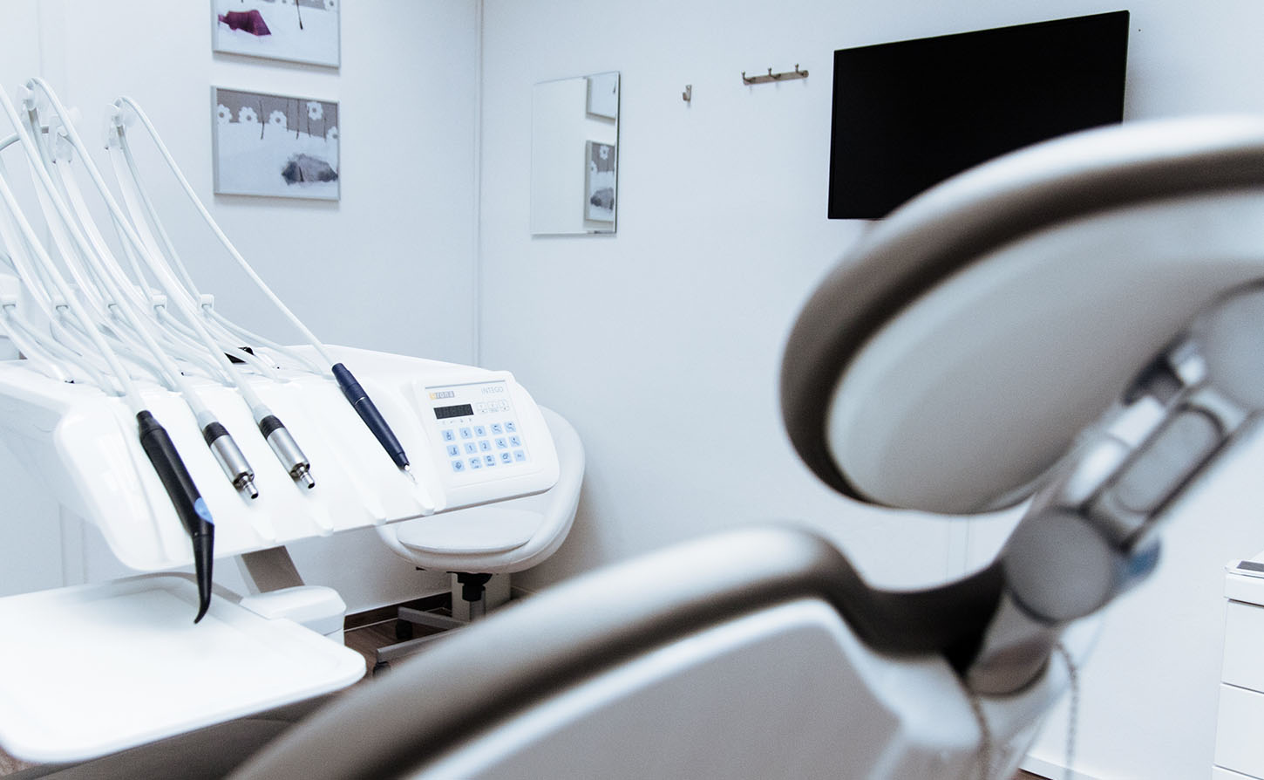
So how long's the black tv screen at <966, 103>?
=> 0.84 m
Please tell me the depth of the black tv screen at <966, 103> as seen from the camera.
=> 4.00 m
